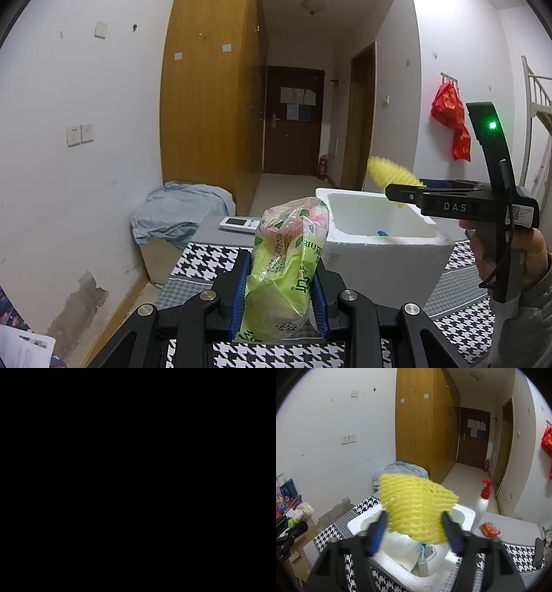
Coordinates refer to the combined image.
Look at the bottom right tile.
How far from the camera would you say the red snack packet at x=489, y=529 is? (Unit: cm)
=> The camera is 28.1 cm from the red snack packet at x=489, y=529.
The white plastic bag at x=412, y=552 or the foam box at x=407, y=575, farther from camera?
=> That's the white plastic bag.
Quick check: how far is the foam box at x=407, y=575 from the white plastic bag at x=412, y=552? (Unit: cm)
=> Just about 14.6 cm.
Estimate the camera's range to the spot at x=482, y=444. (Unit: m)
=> About 2.770 m from the camera.
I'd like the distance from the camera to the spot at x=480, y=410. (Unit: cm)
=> It's roughly 227.0 cm from the lens.
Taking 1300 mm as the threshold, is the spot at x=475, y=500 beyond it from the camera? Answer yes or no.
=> Yes
